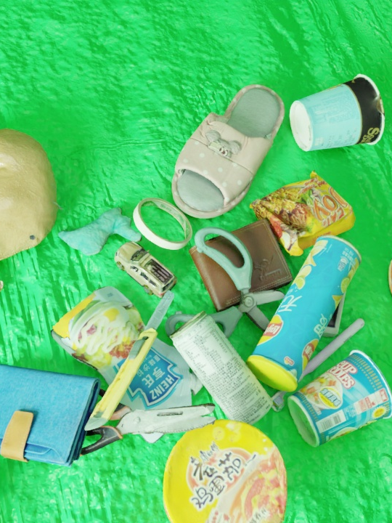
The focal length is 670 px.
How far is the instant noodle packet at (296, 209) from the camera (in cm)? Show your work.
Opposite edges: (250, 204), (354, 221)
Real size across the view ≈ 15.5 cm
Apparent size = sqrt((354 - 250)^2 + (221 - 204)^2) = 105 px
Depth = focal length * real size / apparent size = 670 * 15.5 / 105 = 98.9 cm
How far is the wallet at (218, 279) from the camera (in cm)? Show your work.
Opposite edges: (201, 279), (281, 248)
Real size across the view ≈ 11.9 cm
Apparent size = sqrt((281 - 201)^2 + (279 - 248)^2) = 86 px
Depth = focal length * real size / apparent size = 670 * 11.9 / 86 = 92.7 cm
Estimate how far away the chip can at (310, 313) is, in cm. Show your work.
Opposite edges: (343, 239), (265, 384)
Real size across the view ≈ 21.8 cm
Apparent size = sqrt((343 - 265)^2 + (384 - 239)^2) = 165 px
Depth = focal length * real size / apparent size = 670 * 21.8 / 165 = 88.5 cm
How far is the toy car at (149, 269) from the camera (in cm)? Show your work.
Opposite edges: (119, 247), (169, 290)
Real size across the view ≈ 8.8 cm
Apparent size = sqrt((169 - 119)^2 + (290 - 247)^2) = 66 px
Depth = focal length * real size / apparent size = 670 * 8.8 / 66 = 89.3 cm
